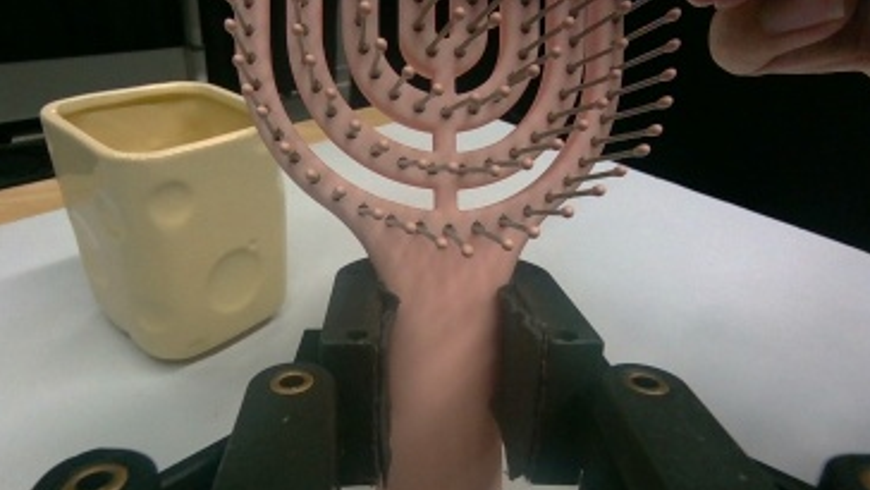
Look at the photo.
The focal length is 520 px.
**Question:** Not the length, the width: how wide is the cream square cup seen at <166, 168>? Use metres.
**Answer:** 0.100

**Question:** From where this photo was taken, how far away is the cream square cup seen at <166, 168>? Use metres.
**Answer:** 0.195

**Question:** What depth does the camera see the matt pink plastic hairbrush seen at <443, 249> at? Use metres.
**Answer:** 0.088

**Question:** Let me check the distance from the matt pink plastic hairbrush seen at <443, 249> to the cream square cup seen at <166, 168>. Use metres.
**Answer:** 0.147

